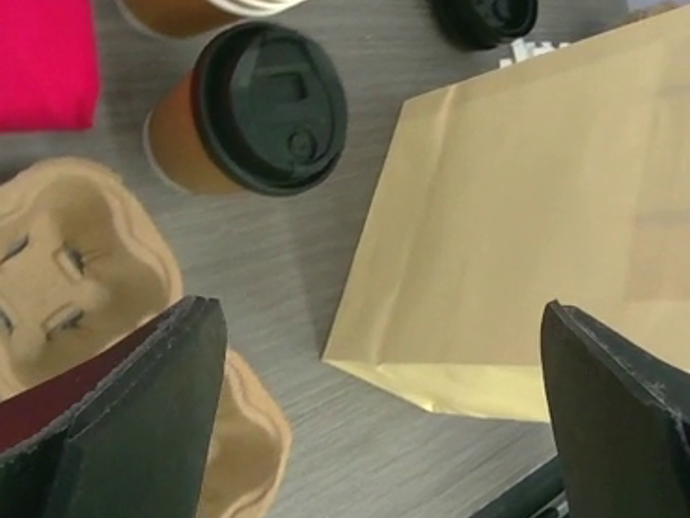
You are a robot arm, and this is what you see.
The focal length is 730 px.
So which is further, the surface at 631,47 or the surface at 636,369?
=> the surface at 631,47
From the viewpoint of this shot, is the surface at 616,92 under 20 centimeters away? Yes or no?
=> no
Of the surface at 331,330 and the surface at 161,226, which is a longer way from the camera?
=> the surface at 331,330
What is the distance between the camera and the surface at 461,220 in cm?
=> 44.2 centimeters
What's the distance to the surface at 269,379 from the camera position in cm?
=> 46.2 centimeters
